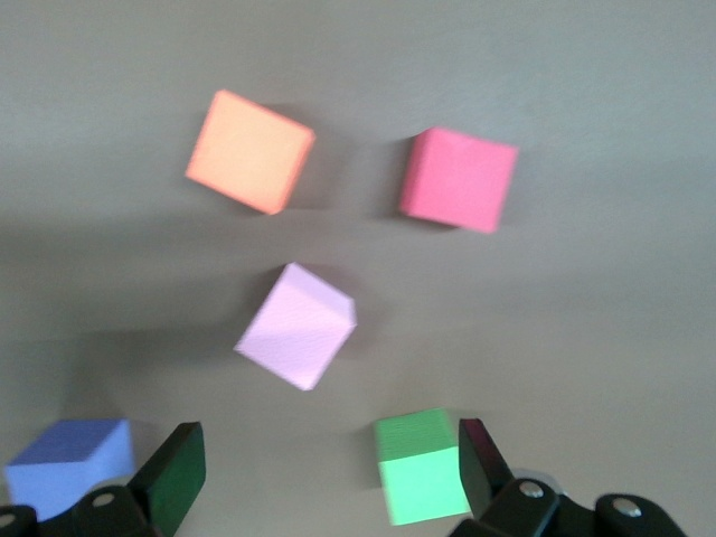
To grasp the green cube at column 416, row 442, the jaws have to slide right.
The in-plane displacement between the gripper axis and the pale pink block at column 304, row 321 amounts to 27 mm left and 8 mm up.
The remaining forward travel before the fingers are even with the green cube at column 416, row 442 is 173 mm.
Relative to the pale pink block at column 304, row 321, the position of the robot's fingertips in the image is lower.
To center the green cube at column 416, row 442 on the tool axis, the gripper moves 58 mm right and 100 mm down.
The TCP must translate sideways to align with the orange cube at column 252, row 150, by 58 mm left.
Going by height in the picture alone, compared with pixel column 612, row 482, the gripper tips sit higher.
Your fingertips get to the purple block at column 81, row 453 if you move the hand 203 mm left, 100 mm down and 158 mm forward.
